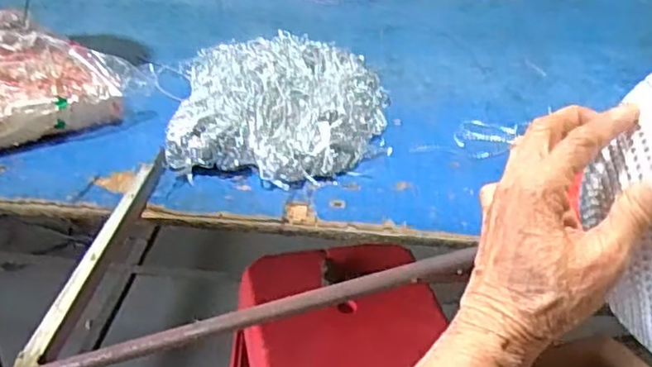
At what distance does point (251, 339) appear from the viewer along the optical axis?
92.1cm

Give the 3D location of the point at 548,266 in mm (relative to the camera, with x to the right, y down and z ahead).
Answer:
(99, 37, 294)

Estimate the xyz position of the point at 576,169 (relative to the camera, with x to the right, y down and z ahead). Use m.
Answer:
(0.119, -0.007, 0.312)

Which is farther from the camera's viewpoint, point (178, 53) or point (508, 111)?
point (178, 53)

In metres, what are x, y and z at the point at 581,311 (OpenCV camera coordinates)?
(0.114, 0.057, 0.295)

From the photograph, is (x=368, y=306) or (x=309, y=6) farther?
(x=309, y=6)

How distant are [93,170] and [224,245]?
1.009 meters

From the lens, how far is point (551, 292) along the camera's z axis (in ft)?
0.956

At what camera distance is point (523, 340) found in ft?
0.965

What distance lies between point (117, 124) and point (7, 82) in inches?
5.63

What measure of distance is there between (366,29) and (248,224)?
2.134 ft

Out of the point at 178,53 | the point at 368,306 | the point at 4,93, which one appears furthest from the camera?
the point at 178,53

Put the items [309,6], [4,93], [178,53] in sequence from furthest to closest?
[309,6], [178,53], [4,93]

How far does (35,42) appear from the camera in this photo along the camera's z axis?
2.961ft

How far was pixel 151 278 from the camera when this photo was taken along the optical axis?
161.9cm

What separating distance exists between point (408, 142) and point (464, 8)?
0.620 metres

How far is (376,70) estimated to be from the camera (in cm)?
105.7

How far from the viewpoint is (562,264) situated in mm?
292

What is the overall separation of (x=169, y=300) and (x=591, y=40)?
3.758 feet

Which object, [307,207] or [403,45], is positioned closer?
[307,207]

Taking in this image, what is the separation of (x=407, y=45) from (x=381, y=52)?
76mm

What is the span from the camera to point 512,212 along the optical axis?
313 mm

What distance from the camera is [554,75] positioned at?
3.520ft
